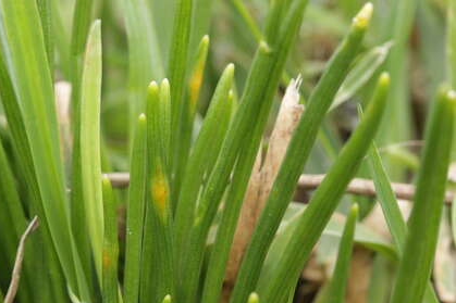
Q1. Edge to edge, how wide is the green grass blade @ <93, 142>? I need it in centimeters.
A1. About 0.4cm, judging by the image.

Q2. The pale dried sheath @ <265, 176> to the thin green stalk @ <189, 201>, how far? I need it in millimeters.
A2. I'd say 27mm.

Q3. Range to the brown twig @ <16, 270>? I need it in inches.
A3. About 8.2in.

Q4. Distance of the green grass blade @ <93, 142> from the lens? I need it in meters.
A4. About 0.207m.

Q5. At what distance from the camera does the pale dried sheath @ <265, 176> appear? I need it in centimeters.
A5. The depth is 22.7cm.

